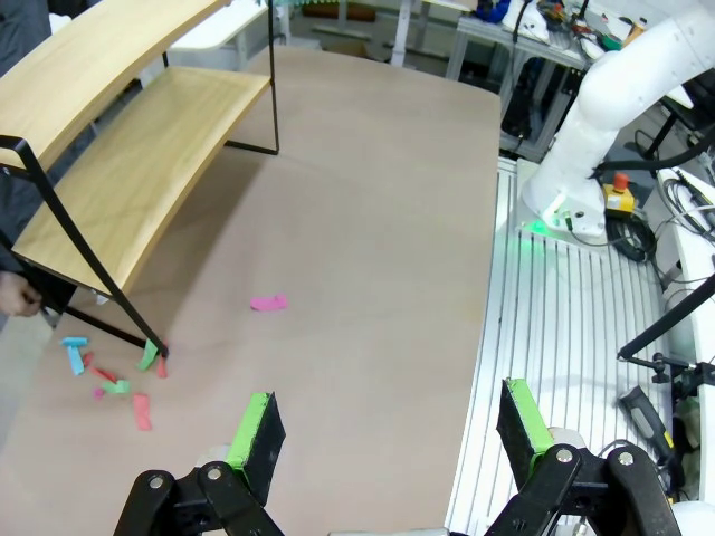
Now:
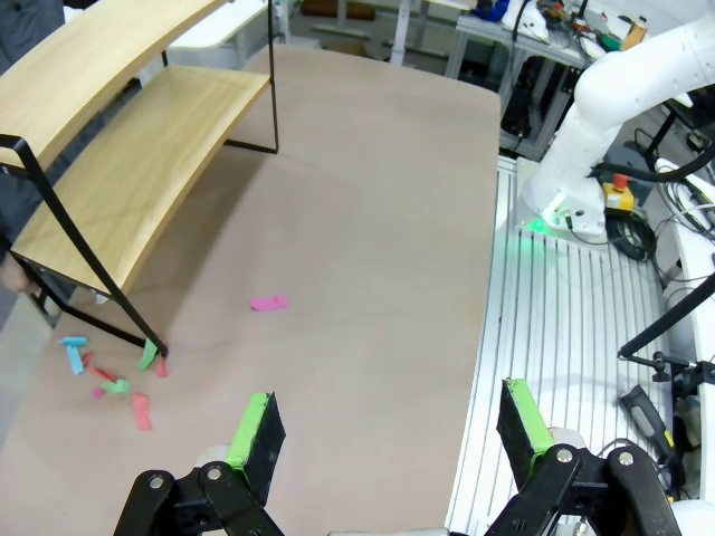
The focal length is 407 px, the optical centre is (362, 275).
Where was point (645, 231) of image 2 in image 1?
[645, 233]
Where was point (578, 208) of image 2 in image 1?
[578, 209]
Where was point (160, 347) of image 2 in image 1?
[160, 348]
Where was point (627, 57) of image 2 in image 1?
[626, 54]
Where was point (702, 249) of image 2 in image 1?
[702, 250]
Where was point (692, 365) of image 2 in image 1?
[691, 367]
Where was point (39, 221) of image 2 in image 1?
[40, 222]
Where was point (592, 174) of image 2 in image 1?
[593, 176]
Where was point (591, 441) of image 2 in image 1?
[591, 441]
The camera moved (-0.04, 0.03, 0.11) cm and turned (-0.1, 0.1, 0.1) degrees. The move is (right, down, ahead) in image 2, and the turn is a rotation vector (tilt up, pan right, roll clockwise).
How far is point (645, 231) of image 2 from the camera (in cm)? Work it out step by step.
Same point in image 1: (645, 233)
Lens distortion: too large to triangulate
Depth ≈ 87.2 cm
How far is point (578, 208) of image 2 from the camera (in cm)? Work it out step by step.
Same point in image 1: (578, 209)
Lens distortion: too large to triangulate
Depth ≈ 81.5 cm
